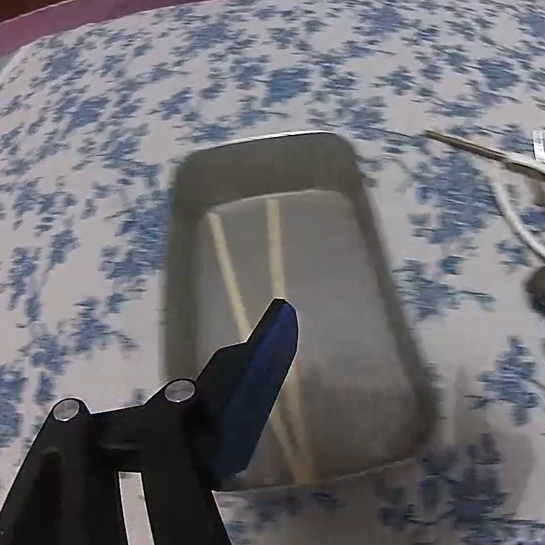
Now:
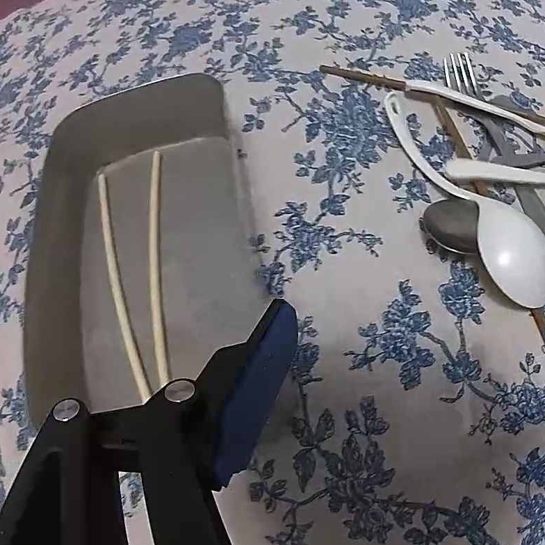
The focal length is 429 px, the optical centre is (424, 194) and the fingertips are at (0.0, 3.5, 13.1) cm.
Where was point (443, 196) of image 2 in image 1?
[543, 263]
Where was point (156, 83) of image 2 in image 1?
[282, 136]
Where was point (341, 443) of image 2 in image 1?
[462, 471]
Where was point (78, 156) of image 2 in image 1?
[196, 198]
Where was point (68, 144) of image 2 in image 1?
[187, 185]
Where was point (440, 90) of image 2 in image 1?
[534, 163]
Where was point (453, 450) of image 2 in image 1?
out of view
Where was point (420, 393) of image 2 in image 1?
[528, 429]
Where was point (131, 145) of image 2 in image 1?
[246, 190]
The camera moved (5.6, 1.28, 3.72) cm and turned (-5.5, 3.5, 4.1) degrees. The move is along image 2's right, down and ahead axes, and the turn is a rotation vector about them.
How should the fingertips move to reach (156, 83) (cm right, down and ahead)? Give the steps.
In image 1: (282, 136)
Lens distortion: too large to triangulate
Depth ≈ 22.4 cm
Right of the camera ≈ -16.8 cm
Down from the camera ≈ -6.9 cm
From the fingertips = (right, down, depth) - fingertips = (-16.8, -6.9, 22.4) - (0.0, 3.5, 13.1) = (-16.8, -10.4, 9.3) cm
Between the fingers? no
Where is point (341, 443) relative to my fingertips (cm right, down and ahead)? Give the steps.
In image 1: (462, 471)
Lens distortion: too large to triangulate
Depth ≈ 16.9 cm
Right of the camera ≈ -3.8 cm
Down from the camera ≈ 11.3 cm
From the fingertips = (right, down, depth) - fingertips = (-3.8, 11.3, 16.9) - (0.0, 3.5, 13.1) = (-3.8, 7.8, 3.8) cm
Between the fingers? no
